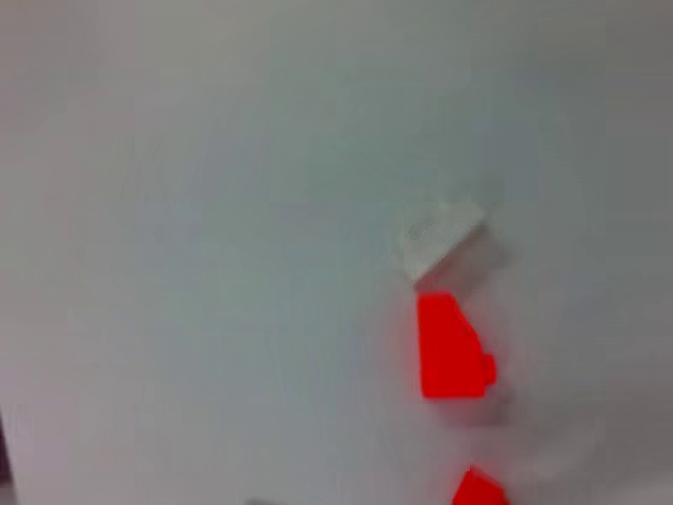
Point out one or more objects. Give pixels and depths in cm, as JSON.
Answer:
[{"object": "larger red block", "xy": [451, 348], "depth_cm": 20.5}, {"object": "white block", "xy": [441, 237], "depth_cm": 21.1}]

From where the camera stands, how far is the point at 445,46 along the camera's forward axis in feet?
0.72

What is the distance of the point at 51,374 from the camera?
0.22 m

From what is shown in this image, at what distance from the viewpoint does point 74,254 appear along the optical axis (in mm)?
226

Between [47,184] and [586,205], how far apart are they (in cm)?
18.6

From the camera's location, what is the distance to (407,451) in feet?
0.68

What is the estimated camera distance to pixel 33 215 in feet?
0.75

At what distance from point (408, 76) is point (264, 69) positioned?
0.166 feet

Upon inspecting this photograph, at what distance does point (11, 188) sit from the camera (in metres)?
0.23

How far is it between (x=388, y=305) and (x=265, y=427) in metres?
0.06

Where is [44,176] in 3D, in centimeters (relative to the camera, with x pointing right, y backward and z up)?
(-10.7, -23.0, 2.8)

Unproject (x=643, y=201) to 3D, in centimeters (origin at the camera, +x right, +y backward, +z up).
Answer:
(9.7, -20.7, 1.7)

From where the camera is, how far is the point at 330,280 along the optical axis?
8.50 inches

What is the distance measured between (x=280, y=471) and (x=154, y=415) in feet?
0.15

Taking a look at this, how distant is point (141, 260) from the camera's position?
0.734 feet
